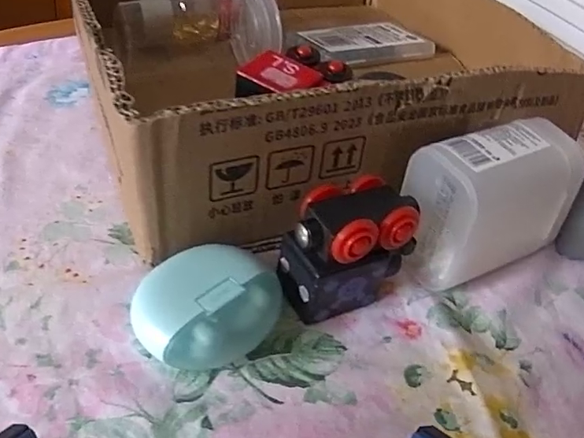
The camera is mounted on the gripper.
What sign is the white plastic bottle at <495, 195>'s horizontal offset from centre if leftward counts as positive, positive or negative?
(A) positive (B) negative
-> B
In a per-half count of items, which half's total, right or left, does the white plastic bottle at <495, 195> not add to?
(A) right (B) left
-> B
